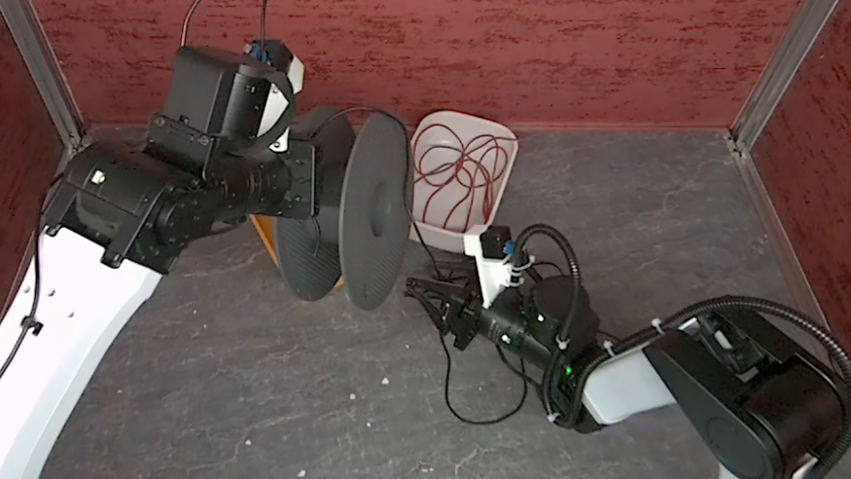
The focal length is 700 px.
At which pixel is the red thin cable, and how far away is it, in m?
(474, 161), 1.178 m
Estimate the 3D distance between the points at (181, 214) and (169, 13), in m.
0.73
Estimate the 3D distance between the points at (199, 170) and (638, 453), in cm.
69.9
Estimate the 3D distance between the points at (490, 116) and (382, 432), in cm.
57.1
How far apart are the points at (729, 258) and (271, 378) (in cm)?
70.9
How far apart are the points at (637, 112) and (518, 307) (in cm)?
58.4
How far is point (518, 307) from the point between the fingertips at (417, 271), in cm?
13.8
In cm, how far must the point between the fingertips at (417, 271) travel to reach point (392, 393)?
17.7
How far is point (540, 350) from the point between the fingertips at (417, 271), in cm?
18.3
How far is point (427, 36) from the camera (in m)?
1.11
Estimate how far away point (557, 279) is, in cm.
76.0
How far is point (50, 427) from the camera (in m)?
0.43
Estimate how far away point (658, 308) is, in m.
1.02
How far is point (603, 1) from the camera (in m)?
1.06
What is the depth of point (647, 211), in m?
1.13
